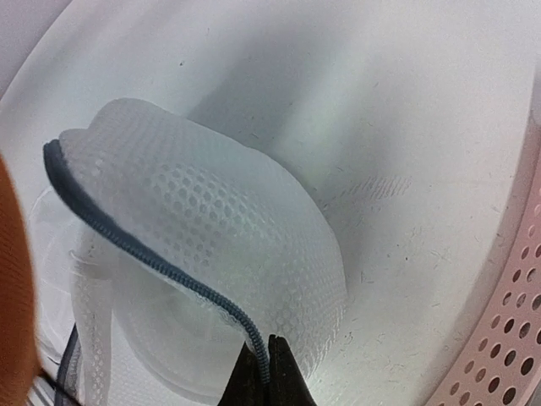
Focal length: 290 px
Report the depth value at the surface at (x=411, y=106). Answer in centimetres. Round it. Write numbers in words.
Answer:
Eighteen centimetres.
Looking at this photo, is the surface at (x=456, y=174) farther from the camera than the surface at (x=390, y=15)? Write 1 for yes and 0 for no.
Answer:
0
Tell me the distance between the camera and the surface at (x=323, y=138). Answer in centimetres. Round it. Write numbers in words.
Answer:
Nineteen centimetres.
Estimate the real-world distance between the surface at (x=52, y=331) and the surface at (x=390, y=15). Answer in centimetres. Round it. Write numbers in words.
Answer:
Forty-two centimetres.
